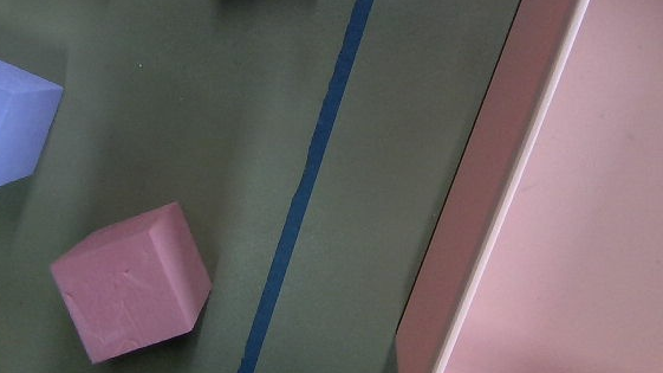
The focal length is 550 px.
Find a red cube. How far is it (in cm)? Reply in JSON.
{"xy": [130, 284], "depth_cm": 28.9}
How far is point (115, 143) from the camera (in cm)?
34.1
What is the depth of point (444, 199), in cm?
33.1
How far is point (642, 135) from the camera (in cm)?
31.9
